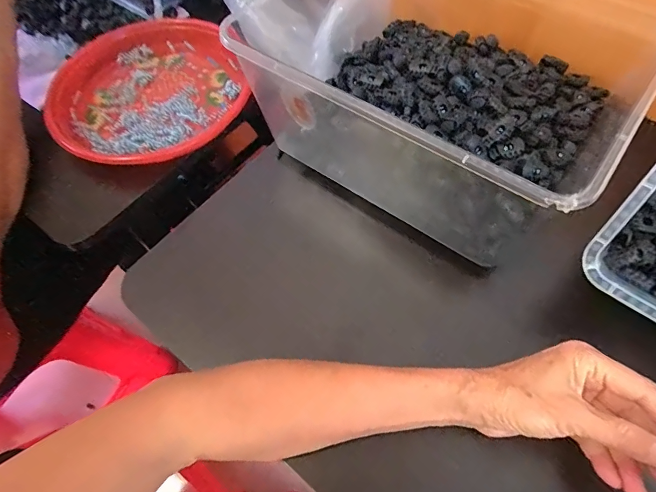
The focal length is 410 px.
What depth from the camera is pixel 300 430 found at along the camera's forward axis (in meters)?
0.276

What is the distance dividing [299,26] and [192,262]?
315 millimetres

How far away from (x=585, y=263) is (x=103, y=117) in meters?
0.522

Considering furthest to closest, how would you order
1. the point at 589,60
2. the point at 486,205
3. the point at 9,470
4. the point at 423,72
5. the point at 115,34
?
the point at 115,34 → the point at 589,60 → the point at 423,72 → the point at 486,205 → the point at 9,470

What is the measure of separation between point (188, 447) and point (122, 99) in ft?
1.417

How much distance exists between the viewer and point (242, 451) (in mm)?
280

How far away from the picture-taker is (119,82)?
1.744 ft

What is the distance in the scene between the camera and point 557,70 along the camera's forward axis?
18.20 inches

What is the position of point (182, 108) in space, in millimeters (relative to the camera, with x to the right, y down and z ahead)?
(-175, -165, 493)

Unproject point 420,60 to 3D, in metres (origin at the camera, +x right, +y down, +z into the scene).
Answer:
(0.091, -0.182, 0.408)

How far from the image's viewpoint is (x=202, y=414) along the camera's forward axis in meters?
0.265

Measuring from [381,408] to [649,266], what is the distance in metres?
0.213

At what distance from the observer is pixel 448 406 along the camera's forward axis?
28.1cm

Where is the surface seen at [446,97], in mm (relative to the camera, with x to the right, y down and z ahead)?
(107, -134, 377)

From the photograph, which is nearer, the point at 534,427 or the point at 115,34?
the point at 534,427

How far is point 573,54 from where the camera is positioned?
0.453 meters

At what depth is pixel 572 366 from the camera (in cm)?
27.3

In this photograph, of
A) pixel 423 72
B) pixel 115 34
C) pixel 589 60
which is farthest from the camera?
pixel 115 34

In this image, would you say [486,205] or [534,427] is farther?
[486,205]

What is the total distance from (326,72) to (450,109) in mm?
179

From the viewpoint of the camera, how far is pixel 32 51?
0.589 metres

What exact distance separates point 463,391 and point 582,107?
317mm

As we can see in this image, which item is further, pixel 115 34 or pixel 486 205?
pixel 115 34
